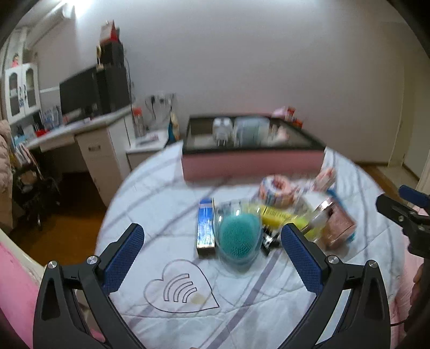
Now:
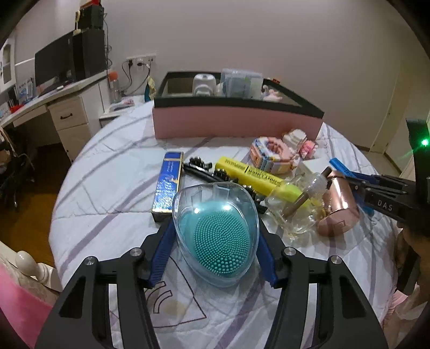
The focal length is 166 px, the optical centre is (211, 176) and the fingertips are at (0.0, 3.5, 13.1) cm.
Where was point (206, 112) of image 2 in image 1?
[224, 159]
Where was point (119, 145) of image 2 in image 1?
[154, 185]
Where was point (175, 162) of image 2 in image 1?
[209, 208]
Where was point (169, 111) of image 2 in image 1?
[195, 160]
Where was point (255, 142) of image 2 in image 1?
[263, 181]
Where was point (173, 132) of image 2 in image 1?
[199, 176]
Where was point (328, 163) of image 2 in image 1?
[324, 194]
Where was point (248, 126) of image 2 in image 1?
[259, 167]
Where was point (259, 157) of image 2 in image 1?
[265, 195]
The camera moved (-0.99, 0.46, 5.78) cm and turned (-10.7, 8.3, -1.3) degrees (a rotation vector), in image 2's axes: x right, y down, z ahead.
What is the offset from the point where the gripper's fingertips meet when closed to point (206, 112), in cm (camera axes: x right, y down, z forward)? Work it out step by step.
Same point in image 1: (224, 159)
Lens distortion: too large to triangulate
Estimated depth ~ 20.2 cm
Right of the camera ~ -0.6 cm
Down from the camera ~ -8.3 cm
Offset = (right, down, depth) - fingertips = (-0.6, -8.3, 20.2) - (0.0, 3.5, 13.1) = (-0.6, -11.8, 7.1) cm
Is that point where the fingertips would close? no
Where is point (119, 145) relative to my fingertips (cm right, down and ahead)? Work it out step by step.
Same point in image 1: (154, 185)
Lens distortion: too large to triangulate
Estimated depth ~ 19.6 cm
Right of the camera ~ -12.4 cm
Down from the camera ~ -4.3 cm
Offset = (right, down, depth) - fingertips = (-12.4, -4.3, 19.6) - (0.0, 3.5, 13.1) = (-12.4, -7.8, 6.5) cm
Is that point where the fingertips would close? no
